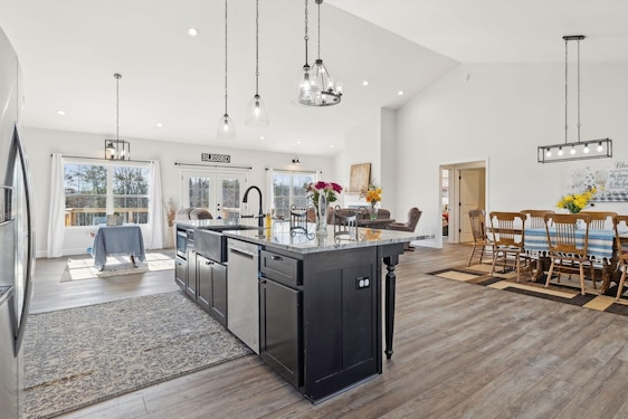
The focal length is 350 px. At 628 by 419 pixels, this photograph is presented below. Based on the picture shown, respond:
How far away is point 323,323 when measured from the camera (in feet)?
6.72

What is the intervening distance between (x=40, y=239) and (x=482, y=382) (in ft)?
27.7

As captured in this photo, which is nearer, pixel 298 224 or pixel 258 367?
pixel 258 367

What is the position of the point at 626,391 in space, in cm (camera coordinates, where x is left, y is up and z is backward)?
(-189, -110, -205)

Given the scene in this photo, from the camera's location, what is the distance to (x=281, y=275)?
7.08 feet

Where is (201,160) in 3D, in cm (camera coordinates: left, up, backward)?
(290, 128, -921)

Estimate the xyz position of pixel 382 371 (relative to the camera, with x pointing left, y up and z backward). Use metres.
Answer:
(-0.47, -1.09, -2.36)

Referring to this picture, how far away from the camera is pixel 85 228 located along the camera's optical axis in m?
7.86

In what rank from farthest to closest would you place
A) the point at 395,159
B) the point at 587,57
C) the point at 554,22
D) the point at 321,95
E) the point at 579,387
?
the point at 395,159 → the point at 587,57 → the point at 554,22 → the point at 321,95 → the point at 579,387

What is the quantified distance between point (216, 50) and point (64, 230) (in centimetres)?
517

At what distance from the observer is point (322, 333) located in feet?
6.71

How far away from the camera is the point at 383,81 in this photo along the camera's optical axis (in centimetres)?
736

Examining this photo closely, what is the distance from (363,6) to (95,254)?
544cm

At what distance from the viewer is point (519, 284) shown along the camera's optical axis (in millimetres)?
4715

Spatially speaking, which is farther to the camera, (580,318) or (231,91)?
(231,91)

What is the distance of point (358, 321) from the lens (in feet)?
7.23

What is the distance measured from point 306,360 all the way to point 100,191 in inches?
307

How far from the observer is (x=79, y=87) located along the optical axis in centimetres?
591

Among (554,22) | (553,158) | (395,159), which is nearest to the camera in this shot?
(554,22)

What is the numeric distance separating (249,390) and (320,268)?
901 mm

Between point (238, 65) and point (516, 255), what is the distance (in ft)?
17.4

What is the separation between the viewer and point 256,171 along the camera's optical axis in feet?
33.1
